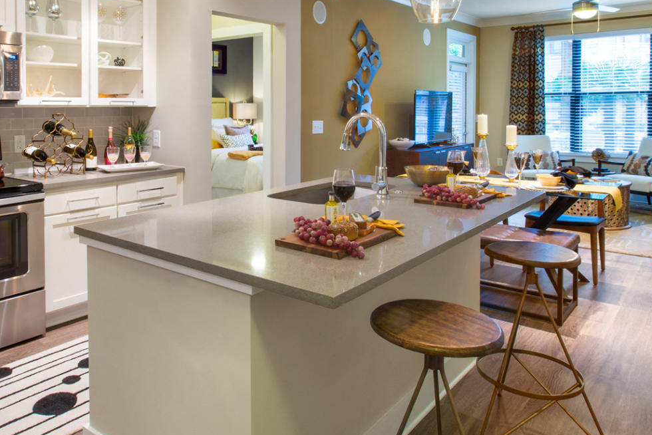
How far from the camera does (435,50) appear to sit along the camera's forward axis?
6.75m

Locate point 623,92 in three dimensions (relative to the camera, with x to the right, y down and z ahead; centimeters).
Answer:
(404, -169, 715)

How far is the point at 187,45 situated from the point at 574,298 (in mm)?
3117

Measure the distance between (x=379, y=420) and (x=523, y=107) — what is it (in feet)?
22.3

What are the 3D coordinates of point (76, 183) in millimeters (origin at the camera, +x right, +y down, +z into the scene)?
(-1462, -202, 3213)

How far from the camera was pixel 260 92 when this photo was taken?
7677 mm

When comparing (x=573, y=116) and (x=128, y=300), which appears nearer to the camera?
(x=128, y=300)

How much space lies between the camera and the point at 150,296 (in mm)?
1731

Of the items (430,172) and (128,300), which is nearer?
(128,300)

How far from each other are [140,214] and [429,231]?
1.08m

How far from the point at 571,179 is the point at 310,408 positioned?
9.99ft

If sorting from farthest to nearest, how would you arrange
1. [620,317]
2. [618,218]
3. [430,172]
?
[618,218]
[620,317]
[430,172]

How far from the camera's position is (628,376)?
268 cm

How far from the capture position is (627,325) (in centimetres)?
329

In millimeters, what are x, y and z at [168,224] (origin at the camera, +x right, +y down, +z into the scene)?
(-540, 21, 1891)

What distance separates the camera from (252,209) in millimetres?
2170

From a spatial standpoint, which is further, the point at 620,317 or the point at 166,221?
the point at 620,317

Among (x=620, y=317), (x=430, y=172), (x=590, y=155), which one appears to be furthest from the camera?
(x=590, y=155)

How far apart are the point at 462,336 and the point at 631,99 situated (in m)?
7.03

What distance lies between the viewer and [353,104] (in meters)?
5.34

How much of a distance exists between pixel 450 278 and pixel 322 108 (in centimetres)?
286

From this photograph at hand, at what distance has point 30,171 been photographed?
11.7 ft

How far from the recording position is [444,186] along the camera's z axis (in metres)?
2.30
